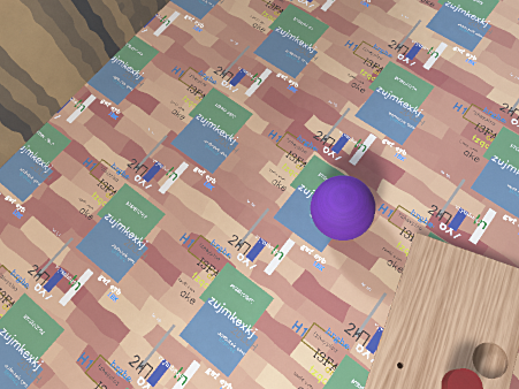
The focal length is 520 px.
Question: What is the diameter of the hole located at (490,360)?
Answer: ~3.3 cm.

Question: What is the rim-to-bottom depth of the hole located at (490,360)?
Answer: ~0.9 cm.

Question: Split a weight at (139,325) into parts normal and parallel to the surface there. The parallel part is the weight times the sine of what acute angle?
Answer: ~0°.

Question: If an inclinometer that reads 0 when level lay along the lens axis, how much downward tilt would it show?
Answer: ~68°.

